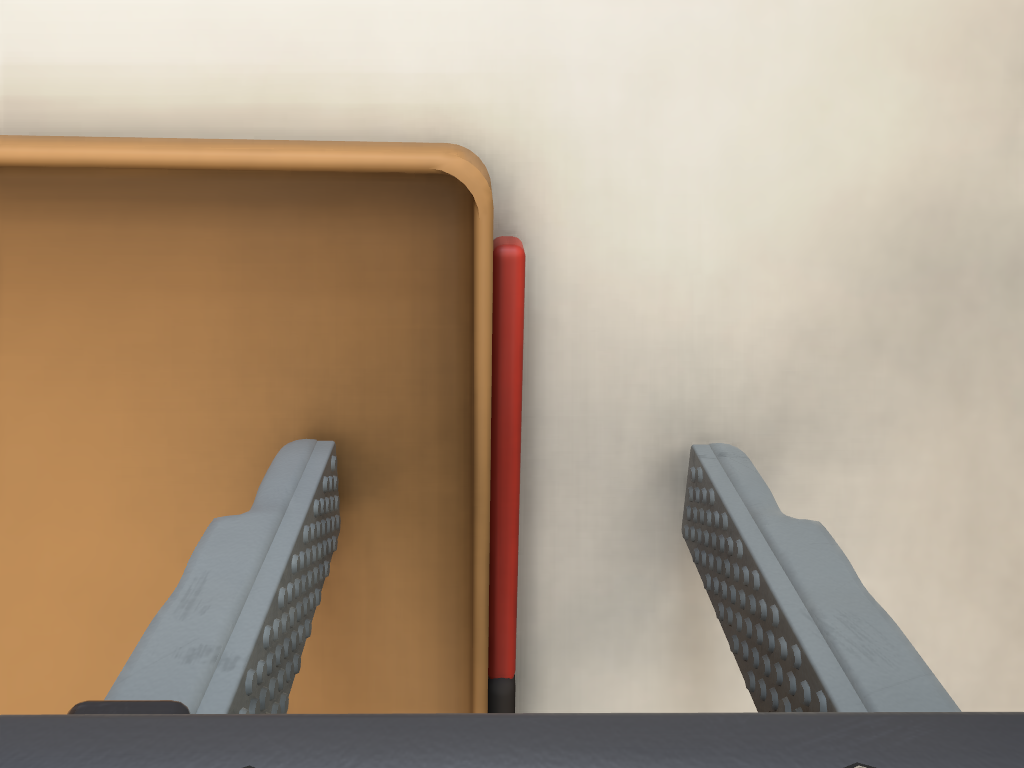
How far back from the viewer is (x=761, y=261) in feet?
0.52

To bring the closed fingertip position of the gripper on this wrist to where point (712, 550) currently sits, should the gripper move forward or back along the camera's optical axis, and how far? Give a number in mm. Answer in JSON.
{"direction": "back", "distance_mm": 18}

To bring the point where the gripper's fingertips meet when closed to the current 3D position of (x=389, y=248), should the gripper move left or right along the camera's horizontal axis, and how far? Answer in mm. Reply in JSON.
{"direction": "left", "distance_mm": 23}

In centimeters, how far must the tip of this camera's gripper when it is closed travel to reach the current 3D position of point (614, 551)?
3.3

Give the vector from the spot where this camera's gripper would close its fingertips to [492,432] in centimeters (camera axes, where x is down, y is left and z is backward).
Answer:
(-1.1, 0.4, 0.7)

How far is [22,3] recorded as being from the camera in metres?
0.14

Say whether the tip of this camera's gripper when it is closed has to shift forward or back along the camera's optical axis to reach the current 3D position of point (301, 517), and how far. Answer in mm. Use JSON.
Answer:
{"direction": "back", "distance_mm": 32}

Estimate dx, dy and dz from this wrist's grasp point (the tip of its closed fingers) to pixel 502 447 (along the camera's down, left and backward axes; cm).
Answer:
(-0.8, 0.2, 0.7)

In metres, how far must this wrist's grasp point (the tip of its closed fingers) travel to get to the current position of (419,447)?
0.02

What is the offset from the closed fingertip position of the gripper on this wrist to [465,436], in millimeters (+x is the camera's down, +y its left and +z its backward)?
(-10, 10, -2)

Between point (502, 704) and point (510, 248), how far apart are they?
9.4 centimetres

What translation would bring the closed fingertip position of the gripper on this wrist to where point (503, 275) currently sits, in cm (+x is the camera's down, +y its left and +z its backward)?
(-3.9, 0.2, 1.7)

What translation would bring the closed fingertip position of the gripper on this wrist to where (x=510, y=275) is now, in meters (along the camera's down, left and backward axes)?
(-0.039, 0.001, 0.017)

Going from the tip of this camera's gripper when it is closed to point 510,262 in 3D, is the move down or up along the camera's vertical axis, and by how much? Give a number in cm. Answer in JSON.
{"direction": "up", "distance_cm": 4.1}

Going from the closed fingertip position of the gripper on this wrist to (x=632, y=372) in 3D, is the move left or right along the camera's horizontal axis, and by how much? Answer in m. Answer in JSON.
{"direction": "right", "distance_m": 0.024}

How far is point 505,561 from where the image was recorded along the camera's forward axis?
0.538 ft

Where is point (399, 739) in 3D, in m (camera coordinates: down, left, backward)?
(0.030, 0.010, -0.071)

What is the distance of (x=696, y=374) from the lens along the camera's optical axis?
0.549ft
